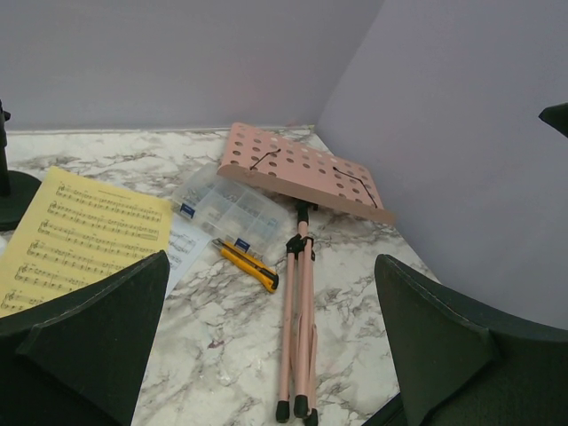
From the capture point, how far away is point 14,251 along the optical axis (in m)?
0.456

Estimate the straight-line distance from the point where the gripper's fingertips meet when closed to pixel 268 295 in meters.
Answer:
0.490

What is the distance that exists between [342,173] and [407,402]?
0.814 metres

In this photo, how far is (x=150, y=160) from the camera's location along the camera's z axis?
72.2 cm

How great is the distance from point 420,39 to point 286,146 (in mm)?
414

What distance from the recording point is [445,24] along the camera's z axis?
78.4cm

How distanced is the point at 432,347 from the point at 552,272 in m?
0.818

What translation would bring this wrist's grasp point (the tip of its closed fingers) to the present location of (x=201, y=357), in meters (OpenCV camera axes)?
(-0.118, 0.185, 0.355)

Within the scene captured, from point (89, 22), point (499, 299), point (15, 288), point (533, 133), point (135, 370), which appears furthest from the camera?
point (499, 299)

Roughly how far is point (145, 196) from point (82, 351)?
0.607 metres

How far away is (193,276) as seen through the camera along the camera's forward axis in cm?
58.6

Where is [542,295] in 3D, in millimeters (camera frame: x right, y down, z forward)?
(552, 169, 743)

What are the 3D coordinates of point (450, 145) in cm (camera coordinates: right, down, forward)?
(39.1, -17.3, 82.7)

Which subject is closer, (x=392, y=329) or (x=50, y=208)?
(x=392, y=329)

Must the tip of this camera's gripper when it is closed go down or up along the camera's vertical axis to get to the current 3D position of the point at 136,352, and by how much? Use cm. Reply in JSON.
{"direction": "down", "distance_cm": 2.7}

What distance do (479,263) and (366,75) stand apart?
22.52 inches

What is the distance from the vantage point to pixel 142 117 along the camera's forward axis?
29.96 inches

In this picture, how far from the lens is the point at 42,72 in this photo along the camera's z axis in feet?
1.922

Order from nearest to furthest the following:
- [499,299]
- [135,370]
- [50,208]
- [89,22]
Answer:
[135,370] → [50,208] → [89,22] → [499,299]

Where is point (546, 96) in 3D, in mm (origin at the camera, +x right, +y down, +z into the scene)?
(506, -237, 672)

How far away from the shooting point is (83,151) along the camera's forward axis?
26.17 inches

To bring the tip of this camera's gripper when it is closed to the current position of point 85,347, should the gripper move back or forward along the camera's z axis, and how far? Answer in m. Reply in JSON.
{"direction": "back", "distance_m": 0.061}

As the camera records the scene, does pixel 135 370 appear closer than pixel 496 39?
Yes

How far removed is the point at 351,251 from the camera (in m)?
0.795

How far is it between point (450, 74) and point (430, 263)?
469 mm

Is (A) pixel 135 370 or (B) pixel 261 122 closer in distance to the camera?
(A) pixel 135 370

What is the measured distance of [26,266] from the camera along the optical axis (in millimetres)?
455
